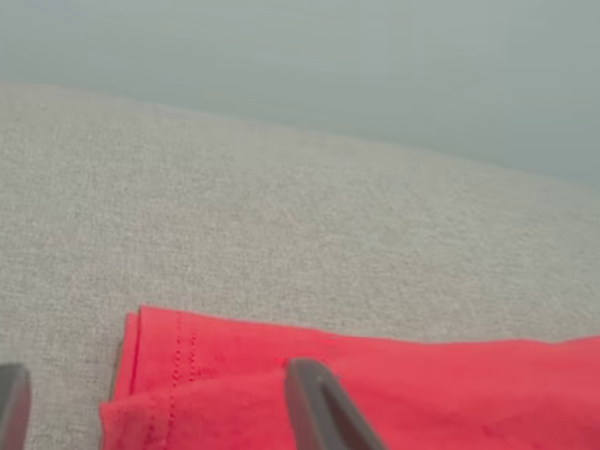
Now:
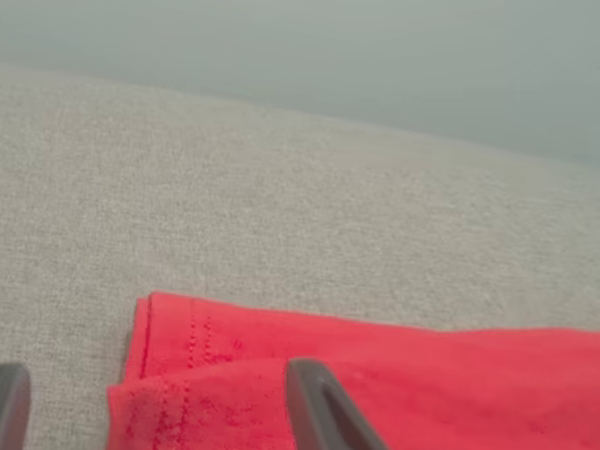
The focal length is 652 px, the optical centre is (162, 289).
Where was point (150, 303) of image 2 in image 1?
[140, 317]
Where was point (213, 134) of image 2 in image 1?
[204, 150]
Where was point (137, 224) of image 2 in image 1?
[129, 236]
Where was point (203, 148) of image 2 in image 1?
[193, 162]
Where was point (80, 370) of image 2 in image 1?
[75, 373]
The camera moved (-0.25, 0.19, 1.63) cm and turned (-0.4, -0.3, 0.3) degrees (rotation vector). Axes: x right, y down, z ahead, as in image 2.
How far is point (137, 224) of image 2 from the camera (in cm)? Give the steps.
In image 1: (129, 236)
Lens distortion: small
Without the rotation = (129, 236) rotated by (0.4, 0.3, -0.3) degrees = (132, 232)
Shift in y = 232 − 224 = 8 px, too small to triangulate
Estimated depth ≈ 25.6 cm
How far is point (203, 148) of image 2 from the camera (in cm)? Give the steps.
In image 1: (193, 162)
Lens distortion: small
Without the rotation = (193, 162) rotated by (0.4, 0.3, -0.3) degrees = (196, 157)
Shift in y = 157 − 148 = 9 px, too small to triangulate
Estimated depth ≈ 32.6 cm
